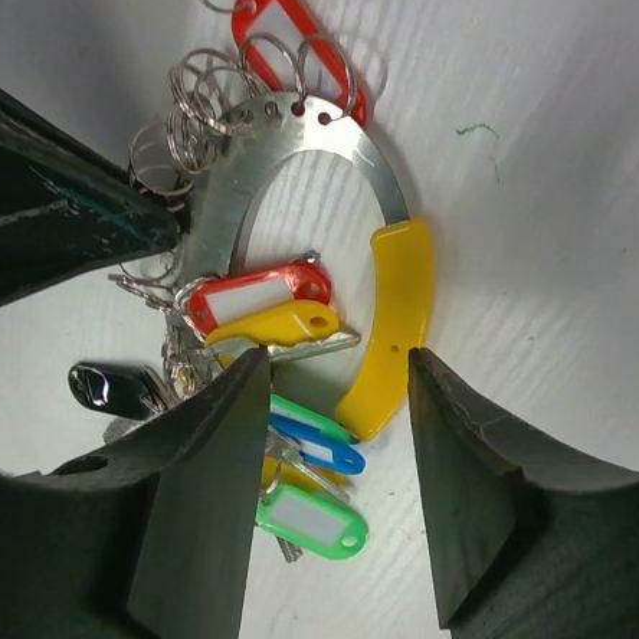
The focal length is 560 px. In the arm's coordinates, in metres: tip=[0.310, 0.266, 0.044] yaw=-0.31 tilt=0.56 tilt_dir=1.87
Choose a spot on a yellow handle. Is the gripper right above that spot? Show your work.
Yellow handle: at (405, 261)
Spot straight below the gripper: (372, 309)
Gap right in the picture ≈ 0.010 m
Gap up in the picture ≈ 0.018 m
Picture right, in the arm's axes = (cos(yaw), sin(yaw)) = (cos(-0.31), sin(-0.31)) = (0.952, -0.305)
Picture up, in the arm's axes = (-sin(yaw), cos(yaw)) = (0.305, 0.952)
Move = gap right × picture right + gap up × picture up = 0.010 × (0.952, -0.305) + 0.018 × (0.305, 0.952) = (0.015, 0.014) m
Target = tip + move = (0.310, 0.266) + (0.015, 0.014) = (0.325, 0.280) m
Length of the move = √(0.015² + 0.014²) = 0.021 m
Lined up (within 0.02 m)? 0.021 ≥ 0.02, so no
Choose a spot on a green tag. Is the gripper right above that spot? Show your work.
Green tag: at (318, 523)
Spot straight below the gripper: (372, 309)
Gap right in the picture ≈ -0.019 m
Gap up in the picture ≈ -0.096 m
Picture right, in the arm's axes = (cos(yaw), sin(yaw)) = (cos(-0.31), sin(-0.31)) = (0.952, -0.305)
Picture up, in the arm's axes = (-sin(yaw), cos(yaw)) = (0.305, 0.952)
Move = gap right × picture right + gap up × picture up = -0.019 × (0.952, -0.305) + (-0.096) × (0.305, 0.952) = (-0.047, -0.086) m
Target = tip + move = (0.310, 0.266) + (-0.047, -0.086) = (0.263, 0.180) m
Length of the move = √((-0.047)² + (-0.086)²) = 0.098 m
Lined up (within 0.02 m)? 0.098 ≥ 0.02, so no
